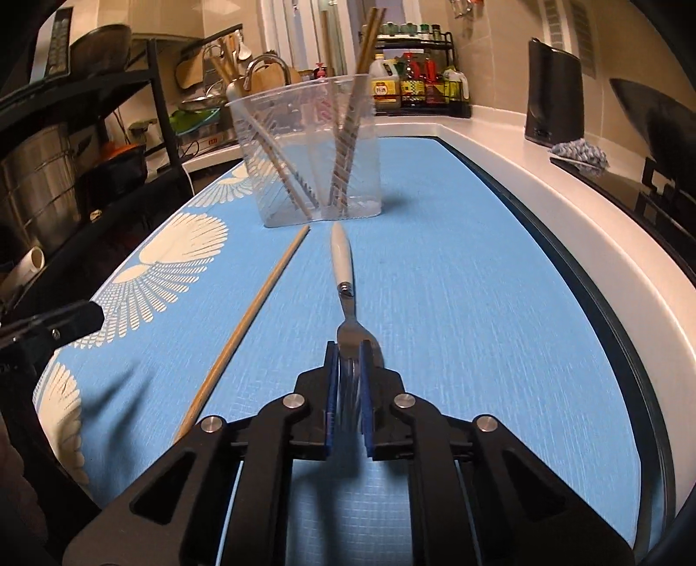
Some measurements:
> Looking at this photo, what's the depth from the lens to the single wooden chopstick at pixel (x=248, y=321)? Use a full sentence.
Relative to the camera, the single wooden chopstick at pixel (x=248, y=321) sits at a depth of 17.8 centimeters.
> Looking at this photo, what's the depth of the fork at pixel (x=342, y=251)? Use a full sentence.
Relative to the camera, the fork at pixel (x=342, y=251) sits at a depth of 22.3 centimeters.
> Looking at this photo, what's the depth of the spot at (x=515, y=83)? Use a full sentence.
Relative to the camera, the spot at (x=515, y=83) sits at a depth of 54.0 centimeters.
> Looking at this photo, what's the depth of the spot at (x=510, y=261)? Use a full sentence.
Relative to the camera, the spot at (x=510, y=261) sits at a depth of 19.6 centimeters.
